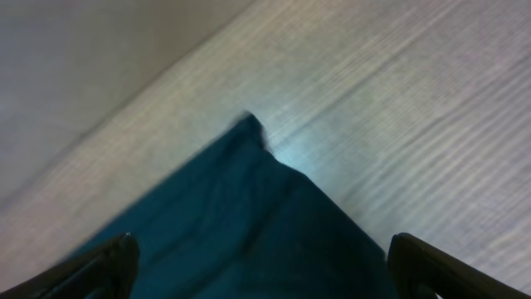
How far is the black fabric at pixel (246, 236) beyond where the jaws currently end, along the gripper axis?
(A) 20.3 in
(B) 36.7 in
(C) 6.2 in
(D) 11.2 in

C

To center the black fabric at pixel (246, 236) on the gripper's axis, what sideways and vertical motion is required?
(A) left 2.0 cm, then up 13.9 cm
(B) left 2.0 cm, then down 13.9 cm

B

